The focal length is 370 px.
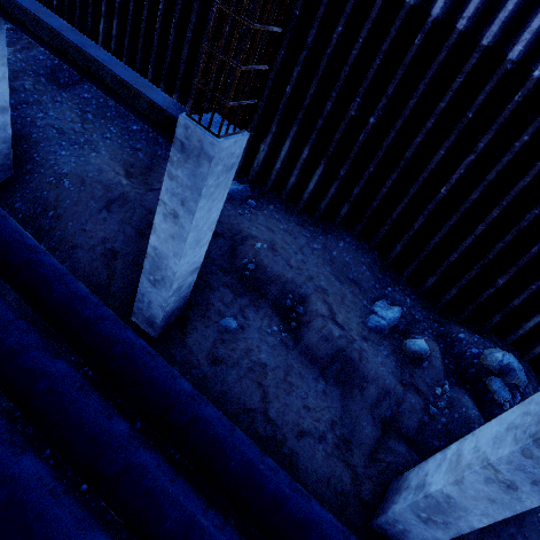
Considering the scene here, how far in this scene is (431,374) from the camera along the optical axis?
6763 mm

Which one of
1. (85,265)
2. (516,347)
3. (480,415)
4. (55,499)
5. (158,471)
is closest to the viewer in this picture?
(55,499)

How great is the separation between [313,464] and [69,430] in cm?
356

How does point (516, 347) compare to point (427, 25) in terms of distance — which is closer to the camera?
point (427, 25)

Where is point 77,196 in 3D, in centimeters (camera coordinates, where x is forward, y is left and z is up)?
(790, 406, 159)

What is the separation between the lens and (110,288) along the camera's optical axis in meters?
7.21

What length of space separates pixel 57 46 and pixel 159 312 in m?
4.20

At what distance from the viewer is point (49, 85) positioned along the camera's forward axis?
9.98 metres

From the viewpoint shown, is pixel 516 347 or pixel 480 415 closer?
pixel 480 415

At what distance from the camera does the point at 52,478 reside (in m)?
4.05

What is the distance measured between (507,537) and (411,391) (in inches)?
92.6

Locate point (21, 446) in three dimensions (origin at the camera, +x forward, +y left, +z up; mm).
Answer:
(4125, 2554, -1797)

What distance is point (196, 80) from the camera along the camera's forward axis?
3.89m

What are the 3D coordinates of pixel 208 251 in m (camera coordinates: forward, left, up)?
(7.62, 1.25, 0.41)

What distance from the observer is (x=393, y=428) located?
646 centimetres

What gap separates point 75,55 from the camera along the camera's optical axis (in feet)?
16.5

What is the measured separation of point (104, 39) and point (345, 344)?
1051 centimetres

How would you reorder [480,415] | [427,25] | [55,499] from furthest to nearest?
[480,415] > [427,25] > [55,499]

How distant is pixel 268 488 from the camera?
4603mm

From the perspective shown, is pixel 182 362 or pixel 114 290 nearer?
pixel 182 362

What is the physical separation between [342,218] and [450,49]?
13.1ft

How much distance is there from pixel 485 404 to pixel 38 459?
22.8 ft

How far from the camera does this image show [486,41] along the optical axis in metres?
5.64
